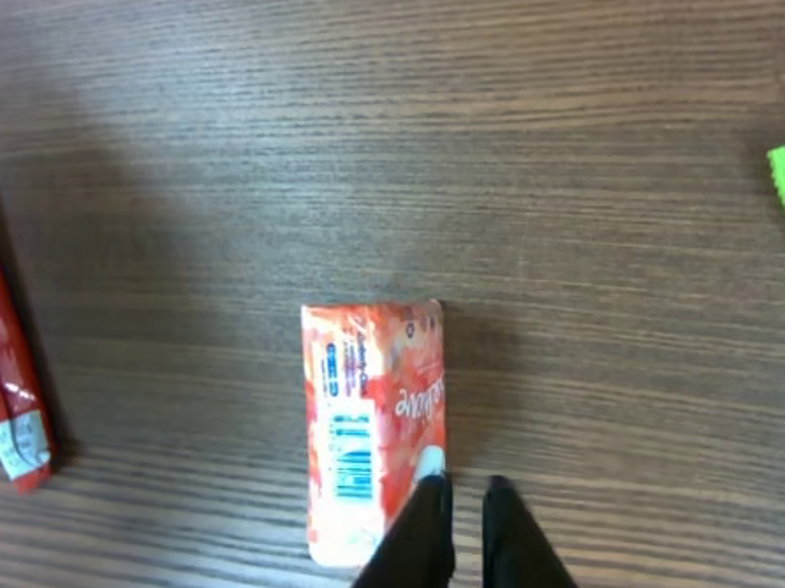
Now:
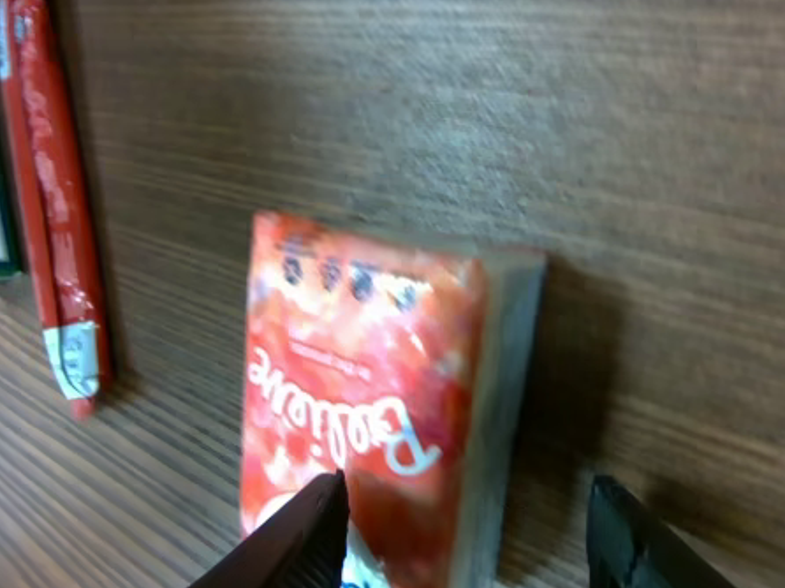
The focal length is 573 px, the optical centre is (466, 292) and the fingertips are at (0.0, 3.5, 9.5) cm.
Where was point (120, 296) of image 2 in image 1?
[58, 387]
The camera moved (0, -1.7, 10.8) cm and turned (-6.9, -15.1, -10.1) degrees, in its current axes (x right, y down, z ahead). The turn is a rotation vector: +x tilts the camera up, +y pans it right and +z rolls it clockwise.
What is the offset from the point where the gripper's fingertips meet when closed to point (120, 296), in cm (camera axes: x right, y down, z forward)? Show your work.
Match in image 1: (58, 387)
Lens distortion: small
With the camera's turn undone = (58, 387) rotated by (6.9, 15.1, 10.1) degrees = (252, 259)
Disparity in x = 252 − 120 = 132 px
Pixels from centre = 252 − 466 = -214 px
Depth = (focal length × move right − pixels from centre × move ahead) / disparity = (573 × 0 − (-214) × 10.8) / 132 = (0 − (-2311.2)) / 132 = 2311.2 / 132 = 17.5 cm
Right of the camera = (x − centre x) × depth / focal length = (120 − 466) × 17.5 / 573 = -10.6 cm
Down from the camera = (y − centre y) × depth / focal length = (296 − 292) × 17.5 / 573 = 0.1 cm
Offset = (right, down, depth) − fingertips = (-10.6, 0.1, 17.5) − (0.0, 3.5, 9.5) = (-10.6, -3.4, 8.0) cm
Between the fingers? no
